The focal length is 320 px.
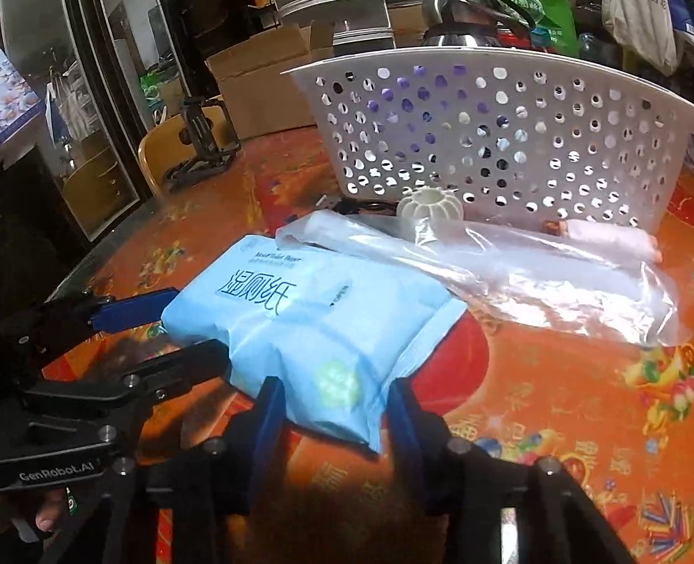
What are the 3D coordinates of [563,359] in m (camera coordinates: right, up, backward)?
(0.108, -0.036, -0.126)

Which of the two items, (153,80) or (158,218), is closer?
(158,218)

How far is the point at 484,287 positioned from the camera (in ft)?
0.522

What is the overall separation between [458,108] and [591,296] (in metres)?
0.129

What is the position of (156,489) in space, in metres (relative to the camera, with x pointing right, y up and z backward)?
(-0.049, -0.053, -0.057)

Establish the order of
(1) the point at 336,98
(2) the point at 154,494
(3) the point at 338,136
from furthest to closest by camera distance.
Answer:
(3) the point at 338,136
(1) the point at 336,98
(2) the point at 154,494

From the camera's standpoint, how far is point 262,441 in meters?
0.084

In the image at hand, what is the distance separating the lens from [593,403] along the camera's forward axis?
0.104 m

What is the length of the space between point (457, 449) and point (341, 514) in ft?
0.204

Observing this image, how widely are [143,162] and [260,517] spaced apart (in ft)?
1.957

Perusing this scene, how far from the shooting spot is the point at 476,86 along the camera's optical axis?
0.140 meters

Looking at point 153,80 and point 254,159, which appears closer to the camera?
point 254,159

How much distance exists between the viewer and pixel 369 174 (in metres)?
0.226

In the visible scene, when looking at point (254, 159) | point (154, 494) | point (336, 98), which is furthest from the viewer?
point (254, 159)

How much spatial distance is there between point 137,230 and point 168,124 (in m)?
0.337

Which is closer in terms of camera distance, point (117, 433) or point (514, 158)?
point (117, 433)

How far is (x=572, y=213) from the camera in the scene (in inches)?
6.66

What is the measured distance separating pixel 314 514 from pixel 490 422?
83mm

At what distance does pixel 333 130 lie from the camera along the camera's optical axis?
0.210 m

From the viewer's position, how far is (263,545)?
9.2 cm

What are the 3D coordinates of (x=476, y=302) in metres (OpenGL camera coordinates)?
(0.070, -0.011, -0.160)

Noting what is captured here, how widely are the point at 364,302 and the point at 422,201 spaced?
8.8cm

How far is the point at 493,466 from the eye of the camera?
66 mm
